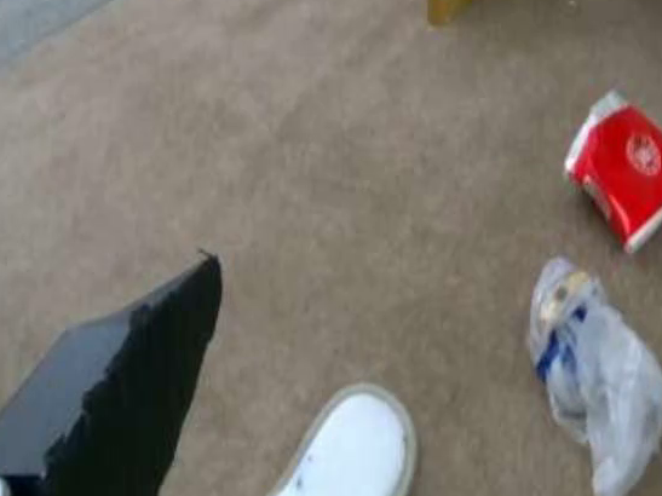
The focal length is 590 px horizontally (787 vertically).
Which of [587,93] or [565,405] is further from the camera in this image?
[587,93]

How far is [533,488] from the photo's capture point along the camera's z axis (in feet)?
1.274

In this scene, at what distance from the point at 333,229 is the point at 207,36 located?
44.9 cm

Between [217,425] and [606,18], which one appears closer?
[217,425]

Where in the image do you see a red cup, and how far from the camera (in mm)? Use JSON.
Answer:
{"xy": [631, 166], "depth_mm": 520}

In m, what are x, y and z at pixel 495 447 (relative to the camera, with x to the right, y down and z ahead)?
(0.122, 0.111, 0.414)

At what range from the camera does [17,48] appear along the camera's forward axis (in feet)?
3.320

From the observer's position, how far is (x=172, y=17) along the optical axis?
39.65 inches

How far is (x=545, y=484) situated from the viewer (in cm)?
38.8

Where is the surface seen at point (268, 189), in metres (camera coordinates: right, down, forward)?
(-0.067, -0.048, 0.663)

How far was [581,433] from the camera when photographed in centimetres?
39.3

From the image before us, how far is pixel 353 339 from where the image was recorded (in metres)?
0.503

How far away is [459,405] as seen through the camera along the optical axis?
44.2 centimetres

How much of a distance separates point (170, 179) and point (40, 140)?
0.216 m

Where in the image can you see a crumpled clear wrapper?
[596, 380]

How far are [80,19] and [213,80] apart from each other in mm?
346

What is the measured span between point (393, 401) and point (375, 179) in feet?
0.838

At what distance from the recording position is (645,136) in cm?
53.7
